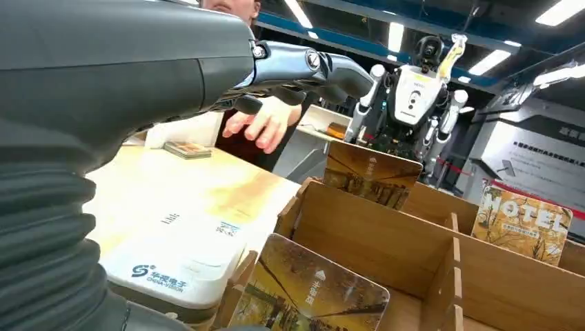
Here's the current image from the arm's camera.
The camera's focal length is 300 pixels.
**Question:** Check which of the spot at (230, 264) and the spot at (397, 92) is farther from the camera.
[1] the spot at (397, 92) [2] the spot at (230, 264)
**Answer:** 1

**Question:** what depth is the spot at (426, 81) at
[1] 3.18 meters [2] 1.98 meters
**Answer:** 2

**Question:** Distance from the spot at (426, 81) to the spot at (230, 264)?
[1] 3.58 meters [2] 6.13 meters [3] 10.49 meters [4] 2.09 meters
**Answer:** 4

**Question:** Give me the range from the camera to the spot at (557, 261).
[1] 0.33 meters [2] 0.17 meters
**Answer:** 2

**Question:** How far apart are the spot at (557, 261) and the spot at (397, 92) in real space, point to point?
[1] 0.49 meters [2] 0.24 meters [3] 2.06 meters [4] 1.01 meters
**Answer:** 3

